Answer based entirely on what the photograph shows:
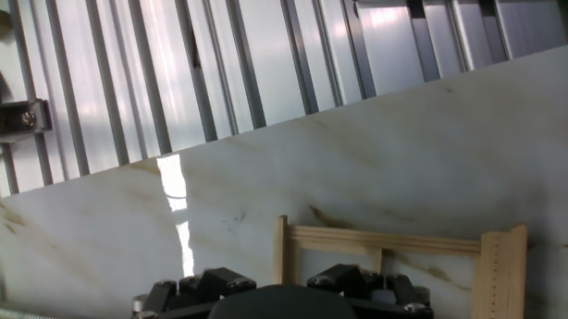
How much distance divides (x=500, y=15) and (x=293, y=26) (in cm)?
12.9

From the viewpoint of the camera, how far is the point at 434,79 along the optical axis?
0.26 m

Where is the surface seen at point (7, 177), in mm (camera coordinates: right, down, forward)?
(-243, 16, 372)

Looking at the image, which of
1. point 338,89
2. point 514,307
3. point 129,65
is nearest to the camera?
point 514,307

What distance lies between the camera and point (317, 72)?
28.4cm

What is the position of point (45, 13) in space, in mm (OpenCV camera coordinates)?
(-199, -122, 352)

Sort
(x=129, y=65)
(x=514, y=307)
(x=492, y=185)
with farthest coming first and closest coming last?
(x=129, y=65) > (x=492, y=185) > (x=514, y=307)

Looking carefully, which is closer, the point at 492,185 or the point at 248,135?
the point at 492,185

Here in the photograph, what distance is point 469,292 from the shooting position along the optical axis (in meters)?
0.26

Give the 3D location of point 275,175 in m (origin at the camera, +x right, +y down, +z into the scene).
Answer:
(-0.006, 0.011, 0.294)

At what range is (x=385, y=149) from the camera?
26.9 centimetres

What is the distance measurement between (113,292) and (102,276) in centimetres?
1.7

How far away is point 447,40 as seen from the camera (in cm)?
25.8

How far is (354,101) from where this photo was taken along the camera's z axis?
27.7 centimetres

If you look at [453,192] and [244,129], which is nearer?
[453,192]

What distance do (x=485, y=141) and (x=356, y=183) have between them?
0.08 metres

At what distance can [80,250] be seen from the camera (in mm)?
349

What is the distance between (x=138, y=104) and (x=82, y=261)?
139mm

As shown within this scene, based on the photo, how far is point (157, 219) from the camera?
32.5cm

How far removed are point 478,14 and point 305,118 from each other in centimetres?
12.4

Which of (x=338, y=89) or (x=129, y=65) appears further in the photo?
(x=129, y=65)

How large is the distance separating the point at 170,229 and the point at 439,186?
0.647ft

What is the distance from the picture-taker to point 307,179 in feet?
0.94
